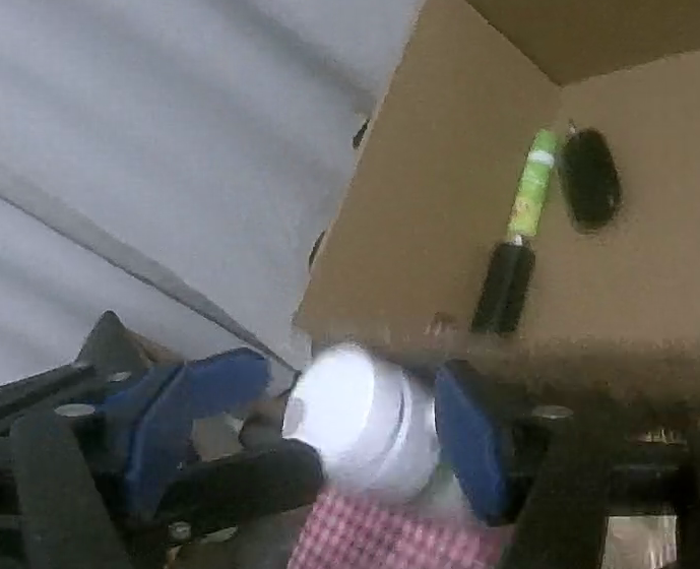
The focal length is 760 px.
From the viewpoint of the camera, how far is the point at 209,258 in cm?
124.1

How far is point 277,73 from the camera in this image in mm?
1305

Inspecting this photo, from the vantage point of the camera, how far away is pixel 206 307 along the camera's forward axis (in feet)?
4.036

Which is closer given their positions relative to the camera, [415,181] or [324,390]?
[324,390]

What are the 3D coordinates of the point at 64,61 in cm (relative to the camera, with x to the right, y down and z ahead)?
(-44.9, -34.3, 108.8)

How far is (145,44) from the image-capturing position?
3.811ft

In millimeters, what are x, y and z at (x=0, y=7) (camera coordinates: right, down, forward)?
(-540, -416, 1017)

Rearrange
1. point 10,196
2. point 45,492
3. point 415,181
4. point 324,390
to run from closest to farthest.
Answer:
point 45,492 < point 324,390 < point 415,181 < point 10,196

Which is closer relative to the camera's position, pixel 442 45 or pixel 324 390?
pixel 324 390

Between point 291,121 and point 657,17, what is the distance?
102.3 cm

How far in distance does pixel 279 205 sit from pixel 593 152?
3.232ft

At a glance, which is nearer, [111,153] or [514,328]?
[514,328]

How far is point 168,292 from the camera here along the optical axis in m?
1.207

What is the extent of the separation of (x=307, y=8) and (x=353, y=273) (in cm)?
105.9

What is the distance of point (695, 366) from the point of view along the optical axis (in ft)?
0.710

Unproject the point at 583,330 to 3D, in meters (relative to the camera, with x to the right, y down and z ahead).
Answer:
(0.114, 0.024, 0.358)

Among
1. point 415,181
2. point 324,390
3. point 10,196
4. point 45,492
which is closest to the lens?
point 45,492

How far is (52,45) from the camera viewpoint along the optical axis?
1.073 metres

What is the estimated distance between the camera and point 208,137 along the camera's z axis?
1.242 metres

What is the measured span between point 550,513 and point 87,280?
3.769 ft

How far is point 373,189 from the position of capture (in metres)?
0.348

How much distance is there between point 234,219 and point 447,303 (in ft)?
3.094

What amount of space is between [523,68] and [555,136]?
0.043 metres
